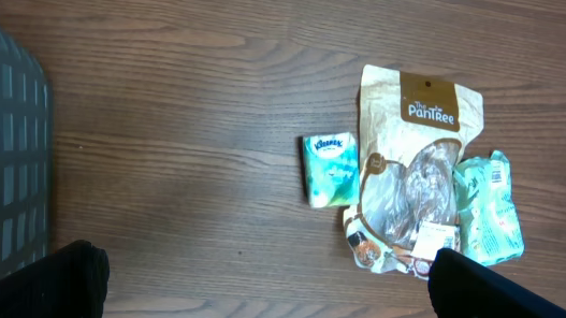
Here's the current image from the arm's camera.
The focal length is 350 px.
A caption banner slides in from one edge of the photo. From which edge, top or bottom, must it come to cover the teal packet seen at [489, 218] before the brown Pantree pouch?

bottom

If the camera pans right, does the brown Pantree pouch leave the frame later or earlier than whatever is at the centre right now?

later

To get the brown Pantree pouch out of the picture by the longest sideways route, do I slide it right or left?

left

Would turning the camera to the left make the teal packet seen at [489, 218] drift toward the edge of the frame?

yes

